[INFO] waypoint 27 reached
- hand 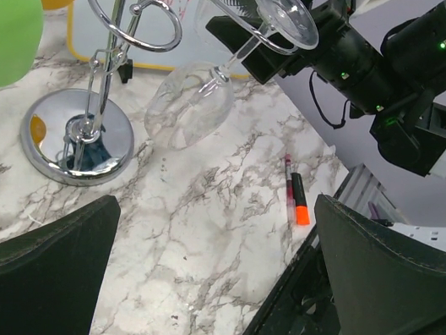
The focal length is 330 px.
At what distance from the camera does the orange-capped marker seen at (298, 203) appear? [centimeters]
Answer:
63.0 cm
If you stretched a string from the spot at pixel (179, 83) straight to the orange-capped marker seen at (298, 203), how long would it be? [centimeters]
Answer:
40.3 cm
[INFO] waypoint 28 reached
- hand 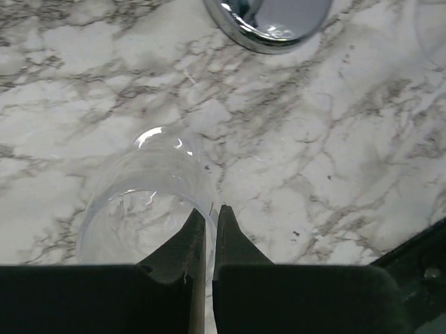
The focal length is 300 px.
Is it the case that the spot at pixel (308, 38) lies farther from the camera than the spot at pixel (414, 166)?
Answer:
no
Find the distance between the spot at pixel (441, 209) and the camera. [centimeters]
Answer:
42.5 cm
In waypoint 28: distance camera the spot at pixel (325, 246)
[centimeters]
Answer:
37.1 cm
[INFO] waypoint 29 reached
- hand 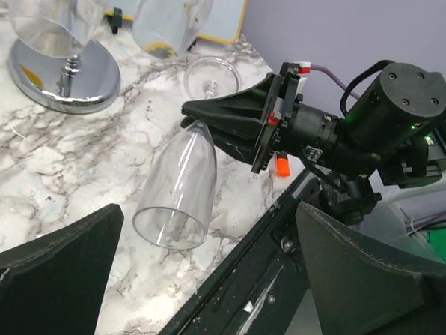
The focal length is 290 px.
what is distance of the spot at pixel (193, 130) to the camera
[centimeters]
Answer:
28.2 cm
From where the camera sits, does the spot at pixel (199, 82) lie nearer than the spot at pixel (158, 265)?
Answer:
no
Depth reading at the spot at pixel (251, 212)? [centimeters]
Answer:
50.6 cm
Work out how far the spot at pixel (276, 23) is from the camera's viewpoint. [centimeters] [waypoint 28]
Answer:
30.2 cm
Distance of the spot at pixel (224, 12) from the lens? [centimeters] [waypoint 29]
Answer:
60.9 cm
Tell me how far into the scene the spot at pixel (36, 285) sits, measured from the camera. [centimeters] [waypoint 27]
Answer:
8.9 cm
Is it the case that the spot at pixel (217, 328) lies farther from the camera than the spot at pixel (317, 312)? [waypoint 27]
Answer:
no
